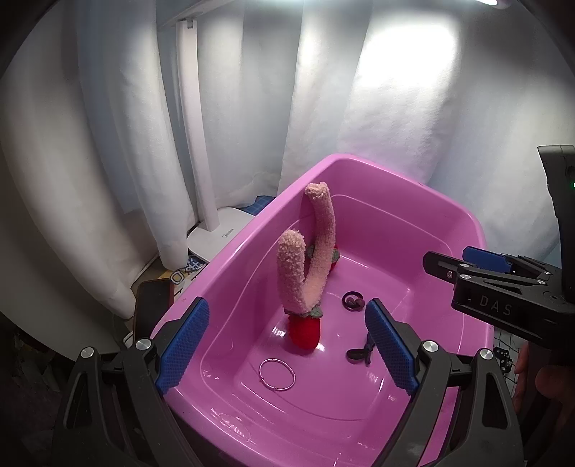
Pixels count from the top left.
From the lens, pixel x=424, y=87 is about 7.0 inches away.
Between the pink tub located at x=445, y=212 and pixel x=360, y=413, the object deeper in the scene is the pink tub located at x=445, y=212.
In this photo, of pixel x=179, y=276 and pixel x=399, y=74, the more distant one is pixel x=179, y=276.
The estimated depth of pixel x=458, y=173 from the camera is 10.5 inches.
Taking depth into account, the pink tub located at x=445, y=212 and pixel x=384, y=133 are 5.7 inches apart.
